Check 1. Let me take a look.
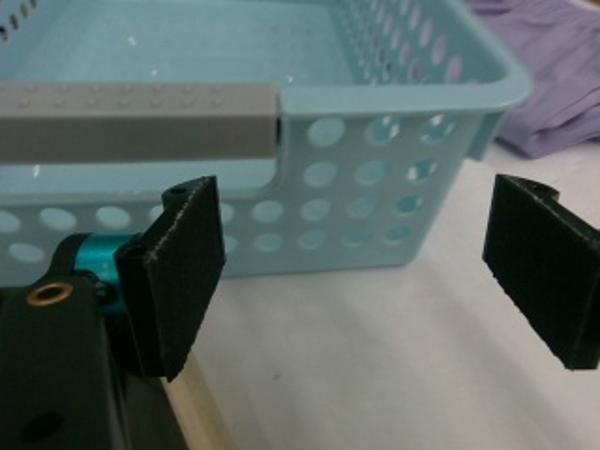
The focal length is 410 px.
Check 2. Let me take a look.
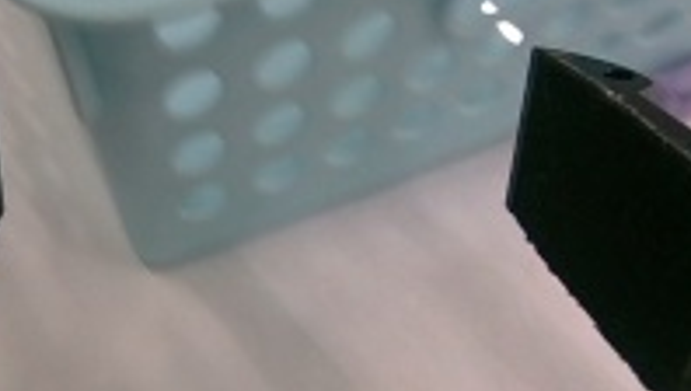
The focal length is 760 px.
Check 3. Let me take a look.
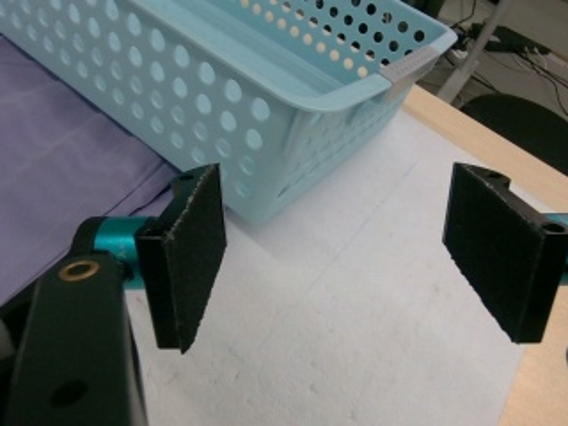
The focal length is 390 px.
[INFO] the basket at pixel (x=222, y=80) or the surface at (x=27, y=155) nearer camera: the basket at pixel (x=222, y=80)
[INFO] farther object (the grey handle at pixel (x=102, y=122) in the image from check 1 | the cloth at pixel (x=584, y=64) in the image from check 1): the cloth
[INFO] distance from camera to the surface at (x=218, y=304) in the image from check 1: 146 millimeters
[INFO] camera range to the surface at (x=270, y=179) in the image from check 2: 137 millimeters
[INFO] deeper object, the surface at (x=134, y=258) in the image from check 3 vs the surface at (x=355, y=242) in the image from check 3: the surface at (x=355, y=242) in the image from check 3
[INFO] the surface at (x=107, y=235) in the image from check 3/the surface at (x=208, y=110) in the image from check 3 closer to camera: the surface at (x=107, y=235) in the image from check 3
